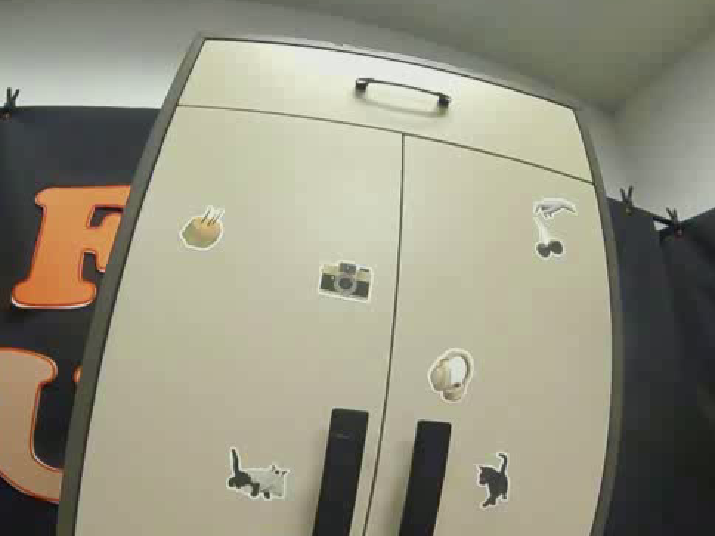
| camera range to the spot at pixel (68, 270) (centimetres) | 77.0 |
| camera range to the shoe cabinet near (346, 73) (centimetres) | 55.9 |
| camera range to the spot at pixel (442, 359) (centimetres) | 41.4 |
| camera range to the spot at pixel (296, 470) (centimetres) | 35.2 |
